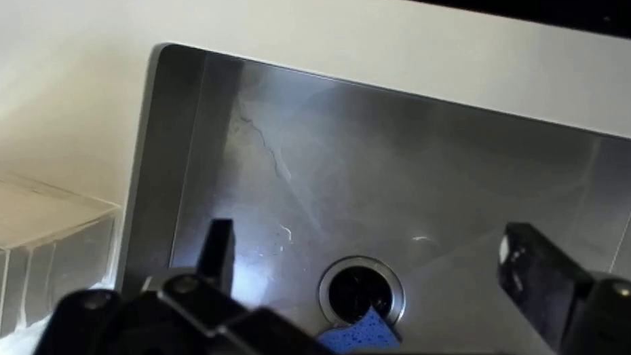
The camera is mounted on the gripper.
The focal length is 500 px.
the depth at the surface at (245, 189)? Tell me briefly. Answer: I'd estimate 69.8 cm.
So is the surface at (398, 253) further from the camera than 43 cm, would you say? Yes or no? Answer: Yes.
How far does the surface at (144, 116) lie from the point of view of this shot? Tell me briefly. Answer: About 53.5 cm from the camera.
